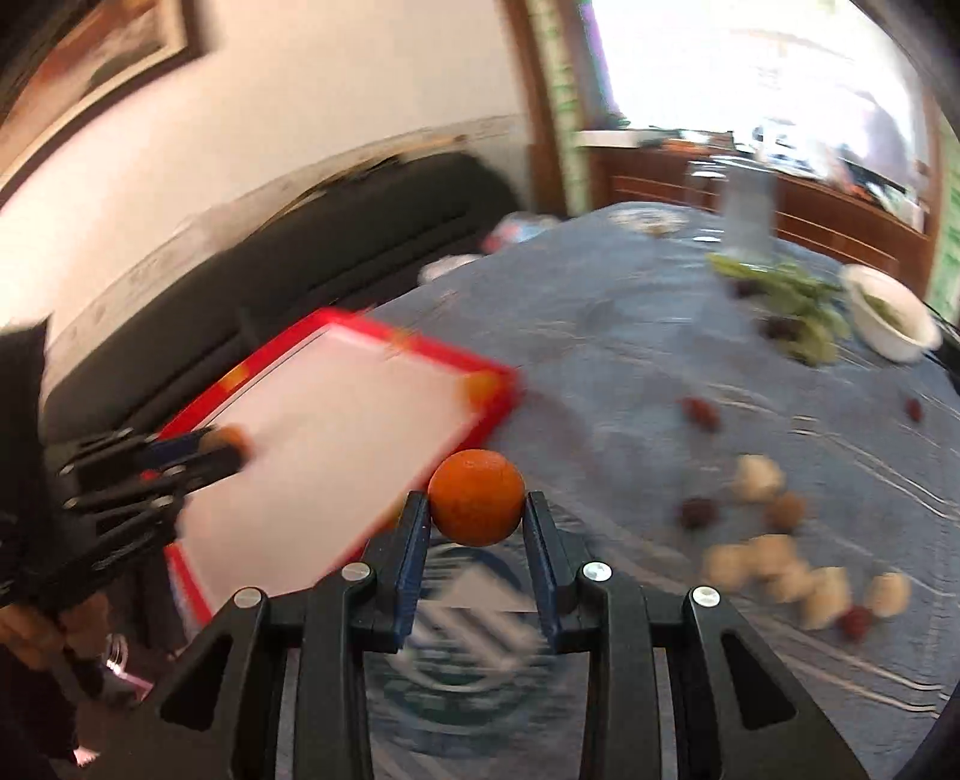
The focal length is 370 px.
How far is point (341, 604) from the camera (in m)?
0.065
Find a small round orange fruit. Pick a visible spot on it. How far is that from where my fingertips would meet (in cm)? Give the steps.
Where the fingertips would meet: at (478, 507), depth: about 12.9 cm
Small round orange fruit: at (474, 491), depth: about 10.7 cm
Ahead = object depth - fingertip depth = 10.7 - 12.9 = -2.2 cm
Right of the fingertips: about -0.1 cm
Down from the fingertips: about -1.1 cm
Distance = sqrt(ahead^2 + right^2 + down^2) = sqrt((-2.2)^2 + (-0.1)^2 + (-1.1)^2) = 2.5 cm
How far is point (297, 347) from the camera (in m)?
0.372
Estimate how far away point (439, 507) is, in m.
0.110
